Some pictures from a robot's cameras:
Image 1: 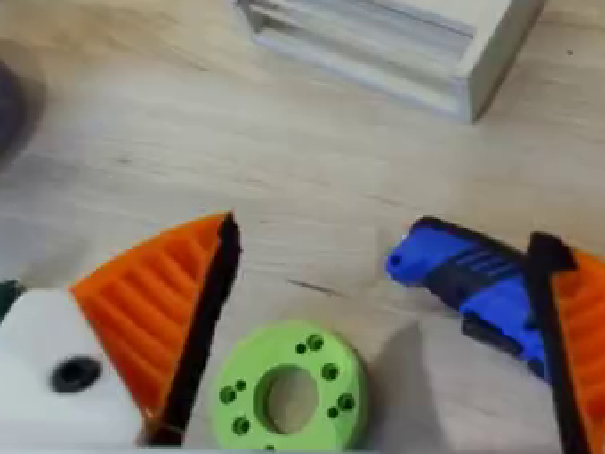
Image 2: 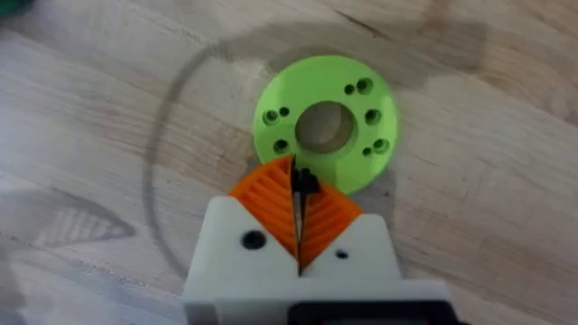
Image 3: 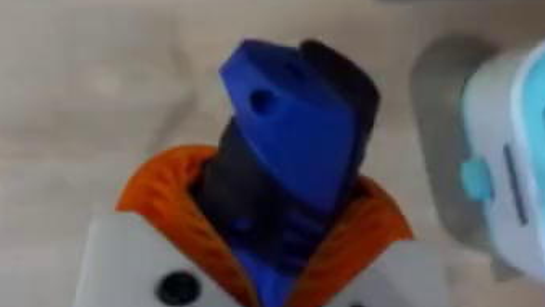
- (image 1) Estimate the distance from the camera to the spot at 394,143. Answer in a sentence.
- The camera is 42.5 centimeters from the spot at 394,143.
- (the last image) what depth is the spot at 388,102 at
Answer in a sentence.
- It's 37.8 centimeters away.
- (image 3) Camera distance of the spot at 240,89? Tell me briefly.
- Roughly 16.7 centimeters from the viewpoint.
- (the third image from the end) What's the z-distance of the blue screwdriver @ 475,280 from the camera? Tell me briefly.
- Somewhere near 34.0 centimeters.
